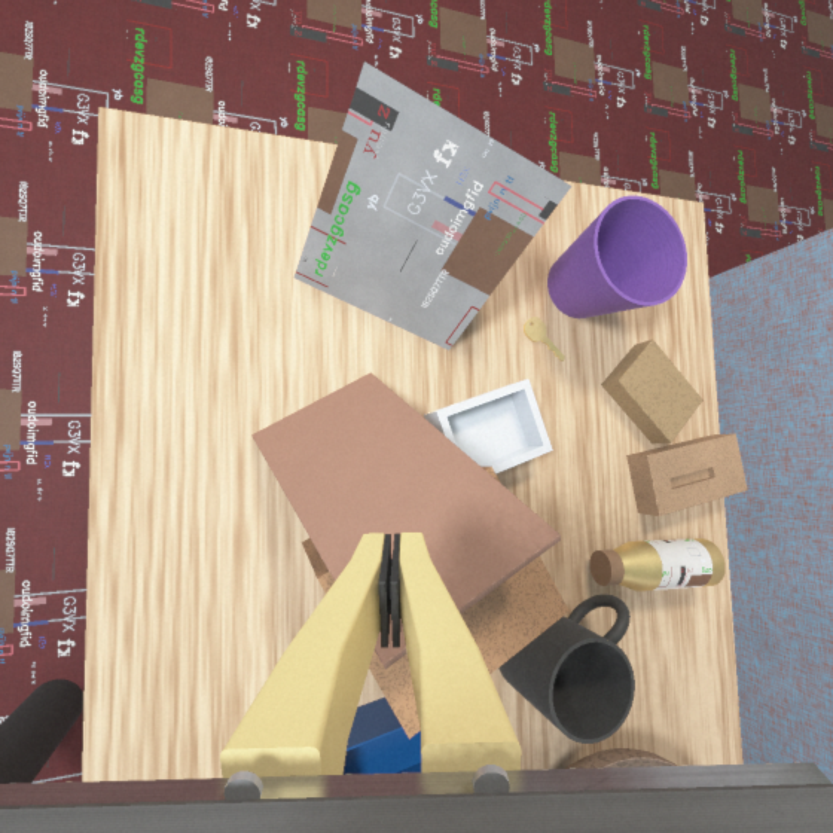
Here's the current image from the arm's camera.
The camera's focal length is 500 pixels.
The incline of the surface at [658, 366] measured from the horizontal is 0 deg.
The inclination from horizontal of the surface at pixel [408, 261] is 60 deg.
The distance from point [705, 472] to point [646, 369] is 11.8 centimetres.
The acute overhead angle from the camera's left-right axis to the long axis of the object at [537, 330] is 43 deg.
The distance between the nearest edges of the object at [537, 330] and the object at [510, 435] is 4.7 centimetres.
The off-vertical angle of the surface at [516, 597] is 90 deg.
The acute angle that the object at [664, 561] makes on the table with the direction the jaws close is 2 deg.
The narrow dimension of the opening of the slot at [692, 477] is 1.0 centimetres.
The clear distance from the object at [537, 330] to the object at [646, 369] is 4.6 centimetres.
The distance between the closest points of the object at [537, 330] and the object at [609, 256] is 2.2 centimetres.
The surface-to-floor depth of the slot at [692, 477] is 0.6 centimetres.
